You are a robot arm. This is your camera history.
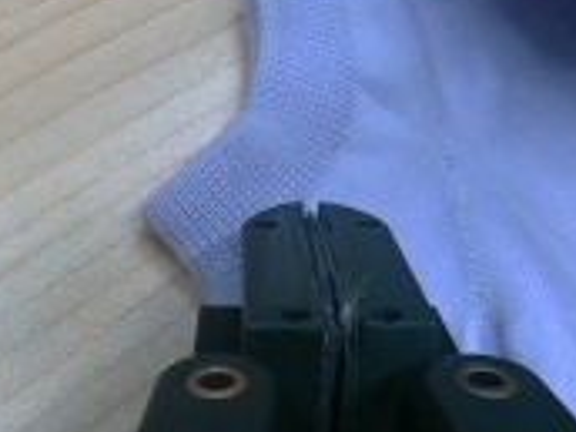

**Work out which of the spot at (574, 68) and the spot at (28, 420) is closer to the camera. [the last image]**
the spot at (28, 420)

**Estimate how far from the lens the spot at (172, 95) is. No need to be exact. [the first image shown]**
130 millimeters

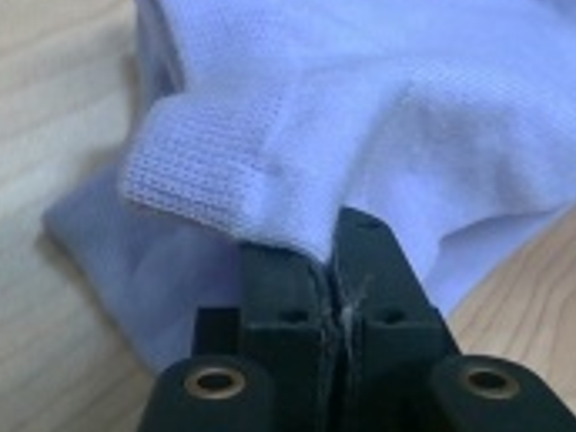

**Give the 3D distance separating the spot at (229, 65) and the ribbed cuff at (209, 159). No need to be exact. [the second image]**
21 millimeters

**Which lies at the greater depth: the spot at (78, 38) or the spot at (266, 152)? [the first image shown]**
the spot at (78, 38)

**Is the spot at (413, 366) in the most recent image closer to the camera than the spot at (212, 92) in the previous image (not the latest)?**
yes

